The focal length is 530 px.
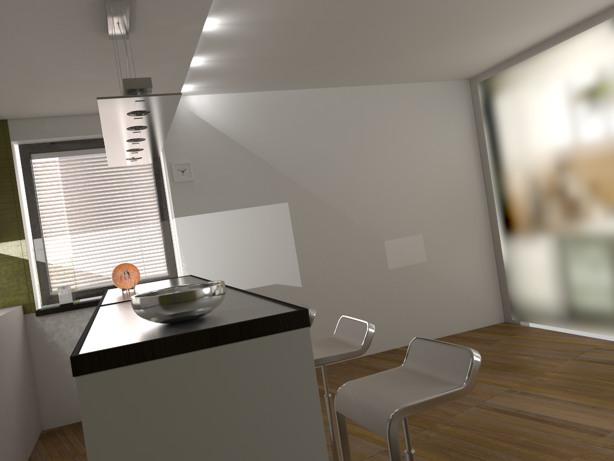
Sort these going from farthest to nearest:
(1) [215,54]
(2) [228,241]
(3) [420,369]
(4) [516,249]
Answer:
(4) [516,249] > (2) [228,241] > (1) [215,54] > (3) [420,369]

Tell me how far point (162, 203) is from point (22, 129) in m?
1.33

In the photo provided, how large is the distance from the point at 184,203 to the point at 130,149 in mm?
1586

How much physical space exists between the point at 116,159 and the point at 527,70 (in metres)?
3.91

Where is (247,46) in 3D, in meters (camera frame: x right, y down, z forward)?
(-0.44, -1.35, 3.90)

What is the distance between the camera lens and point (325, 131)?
17.6 ft

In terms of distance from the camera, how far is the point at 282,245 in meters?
5.18

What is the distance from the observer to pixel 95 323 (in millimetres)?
2046

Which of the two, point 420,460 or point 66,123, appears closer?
point 420,460

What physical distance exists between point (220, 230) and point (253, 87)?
137 centimetres

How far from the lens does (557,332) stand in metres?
5.20

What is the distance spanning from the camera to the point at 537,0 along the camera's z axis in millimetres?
3838

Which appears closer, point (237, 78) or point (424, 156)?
point (237, 78)

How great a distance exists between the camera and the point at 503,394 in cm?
377

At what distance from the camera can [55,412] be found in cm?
457

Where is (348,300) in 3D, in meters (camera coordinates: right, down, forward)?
(0.42, 0.71, 5.38)

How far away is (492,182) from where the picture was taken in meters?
5.82

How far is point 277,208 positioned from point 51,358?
2391mm

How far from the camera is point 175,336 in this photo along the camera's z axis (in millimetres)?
1468

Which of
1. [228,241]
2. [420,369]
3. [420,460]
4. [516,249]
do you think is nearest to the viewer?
[420,369]

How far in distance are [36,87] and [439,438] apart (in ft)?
12.0

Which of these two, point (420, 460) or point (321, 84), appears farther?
point (321, 84)

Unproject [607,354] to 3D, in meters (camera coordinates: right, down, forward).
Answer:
(2.44, 1.01, 4.32)
